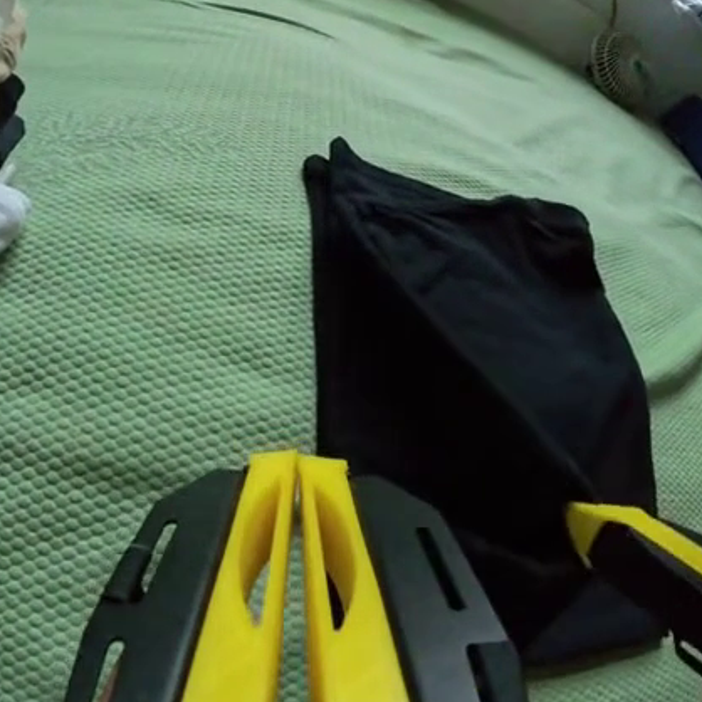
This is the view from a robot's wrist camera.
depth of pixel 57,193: 25.3 centimeters
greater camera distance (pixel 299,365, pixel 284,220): pixel 284,220
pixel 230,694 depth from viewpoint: 5.6 centimeters
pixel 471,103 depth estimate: 58.3 centimeters
